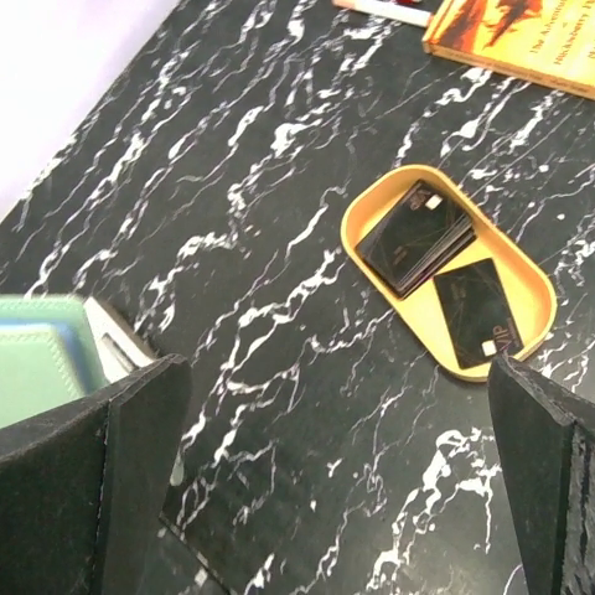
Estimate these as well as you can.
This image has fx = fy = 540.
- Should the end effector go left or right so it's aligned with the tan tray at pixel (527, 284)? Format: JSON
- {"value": "right"}
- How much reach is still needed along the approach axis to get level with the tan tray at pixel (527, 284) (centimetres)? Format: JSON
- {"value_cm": 20.5}
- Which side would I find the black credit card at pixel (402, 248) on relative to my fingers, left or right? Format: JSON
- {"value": "right"}
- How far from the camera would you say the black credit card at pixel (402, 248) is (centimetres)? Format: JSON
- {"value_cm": 45.2}
